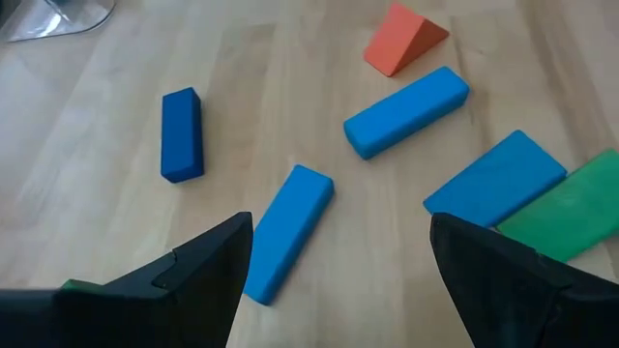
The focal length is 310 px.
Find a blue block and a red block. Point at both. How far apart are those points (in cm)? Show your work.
Blue block: pixel (432, 96), depth ≈ 18.8 cm
Red block: pixel (407, 35), depth ≈ 20.6 cm
Difference in the image plane ≈ 4.6 cm
Depth difference = 20.6 − 18.8 = 1.8 cm
Total distance = √(difference in the image plane² + depth difference²) = √(4.6² + 1.8²) = 4.9 cm
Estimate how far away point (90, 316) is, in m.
0.040
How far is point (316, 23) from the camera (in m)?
0.261
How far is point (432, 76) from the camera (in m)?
0.194
